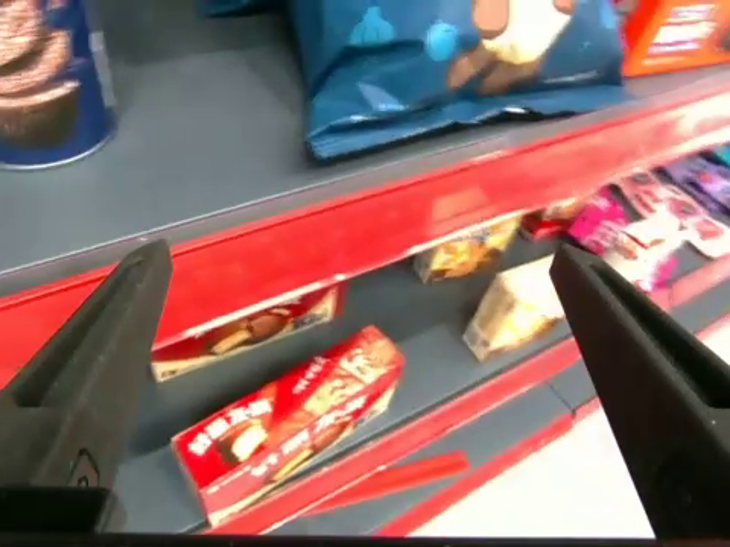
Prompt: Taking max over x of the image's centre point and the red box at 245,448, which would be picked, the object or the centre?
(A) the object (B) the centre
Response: (B)

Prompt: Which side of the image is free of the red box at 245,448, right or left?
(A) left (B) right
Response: (B)

